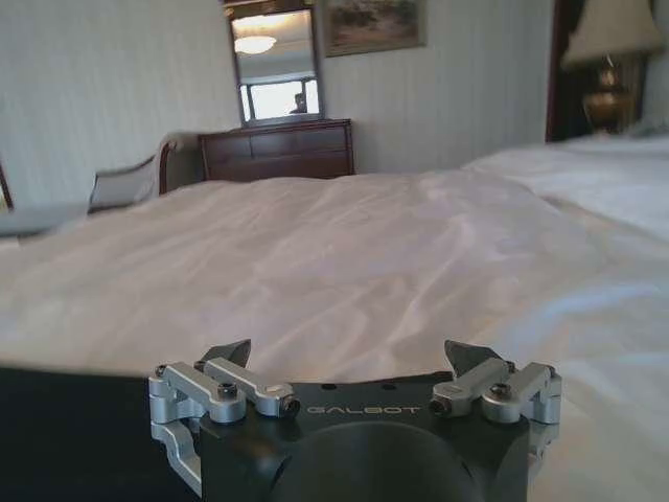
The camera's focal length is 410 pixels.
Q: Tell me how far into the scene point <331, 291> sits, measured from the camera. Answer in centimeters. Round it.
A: 46 cm.
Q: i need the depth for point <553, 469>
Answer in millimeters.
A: 213 mm.
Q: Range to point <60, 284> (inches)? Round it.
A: 22 in.
